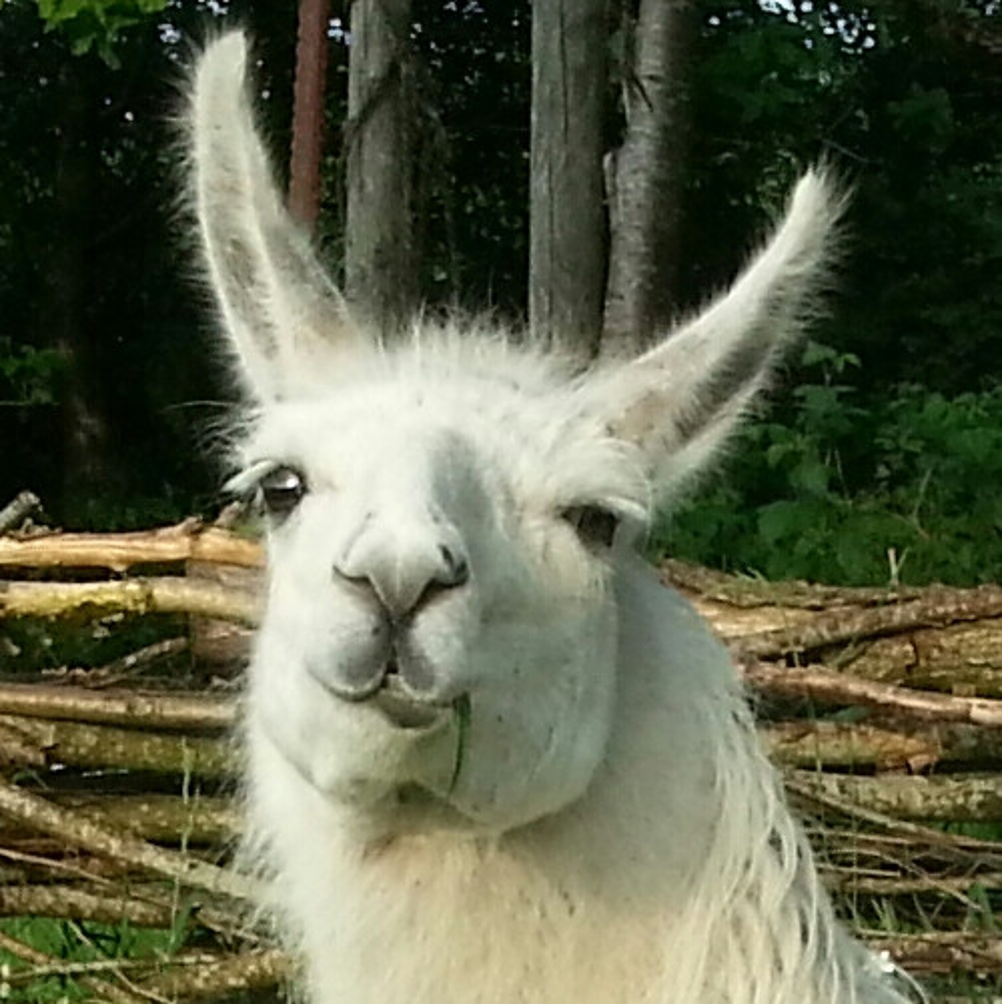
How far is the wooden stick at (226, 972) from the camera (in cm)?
435.5
